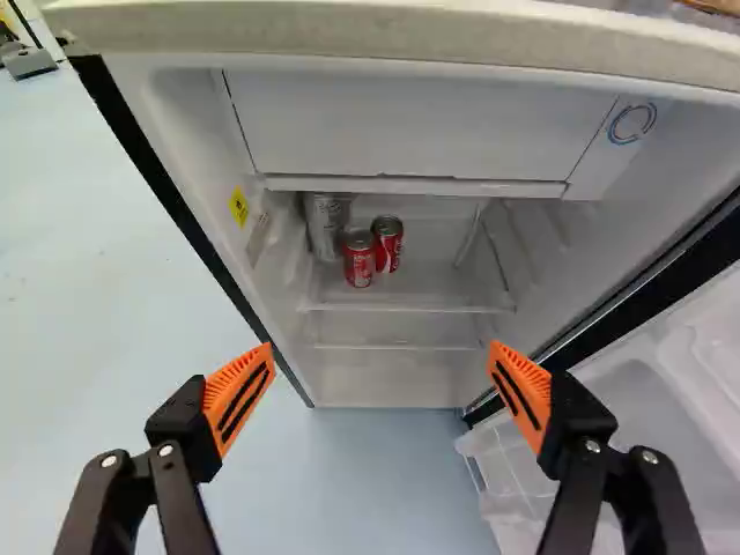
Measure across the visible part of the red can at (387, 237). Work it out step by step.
Actual size ≈ 10.7 cm
Opposite edges: (387, 215), (387, 272)
Apparent size = 272 - 215 = 57 px
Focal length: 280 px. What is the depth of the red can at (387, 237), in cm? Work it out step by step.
Depth = focal length × actual size / apparent size = 280 × 10.7 / 57 = 52.6 cm
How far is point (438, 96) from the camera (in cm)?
22.4
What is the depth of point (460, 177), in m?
0.295
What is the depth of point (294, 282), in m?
0.459
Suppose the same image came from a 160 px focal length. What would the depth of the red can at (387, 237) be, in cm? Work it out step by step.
Depth = focal length × actual size / apparent size = 160 × 10.7 / 57 = 30.0 cm
